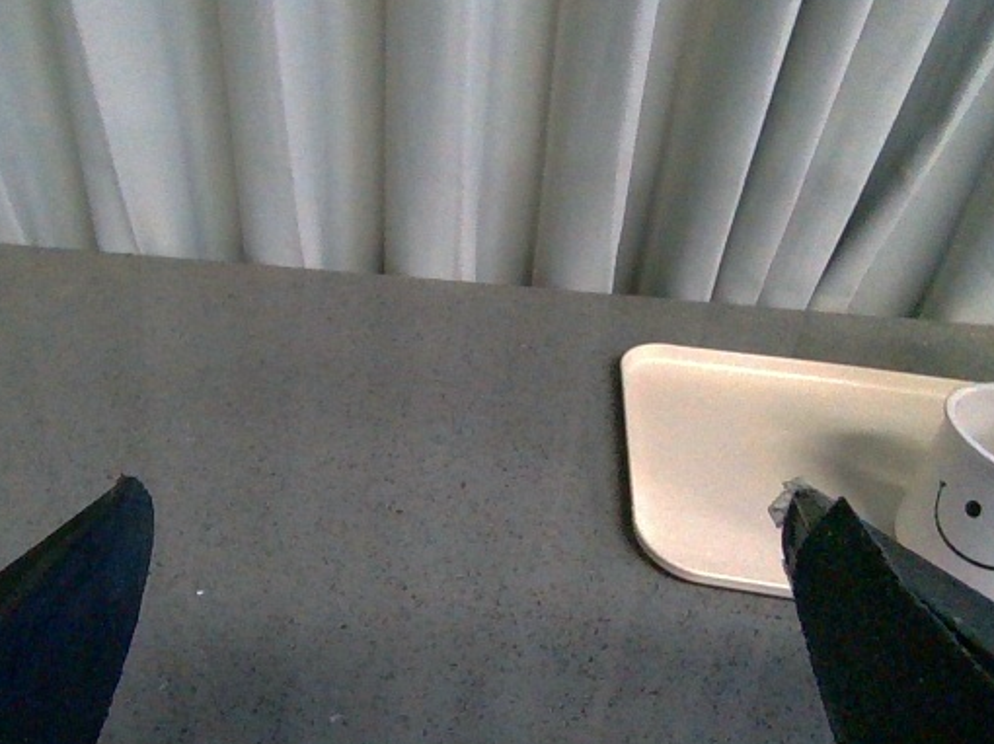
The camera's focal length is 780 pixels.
| range to the mug from gripper tips | 39 cm |
